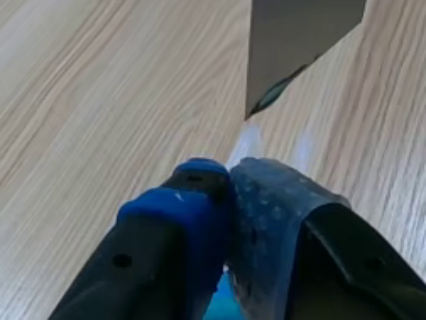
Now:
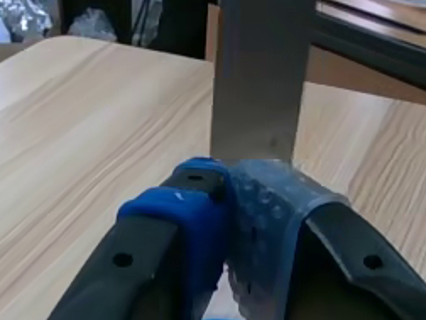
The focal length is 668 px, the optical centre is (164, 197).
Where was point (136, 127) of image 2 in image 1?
[88, 10]
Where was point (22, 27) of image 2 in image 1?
out of view
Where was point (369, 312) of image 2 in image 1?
on the gripper
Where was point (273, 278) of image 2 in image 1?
on the gripper
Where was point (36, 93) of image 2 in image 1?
out of view
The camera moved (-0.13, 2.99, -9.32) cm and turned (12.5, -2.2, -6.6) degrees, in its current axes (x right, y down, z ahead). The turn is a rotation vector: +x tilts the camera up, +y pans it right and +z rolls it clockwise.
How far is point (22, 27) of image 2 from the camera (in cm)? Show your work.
In image 1: out of view, so can't triangulate
Depth ≈ 236.2 cm
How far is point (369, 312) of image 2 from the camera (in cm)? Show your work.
In image 1: it moves with the camera, so can't triangulate
Depth ≈ 8.2 cm
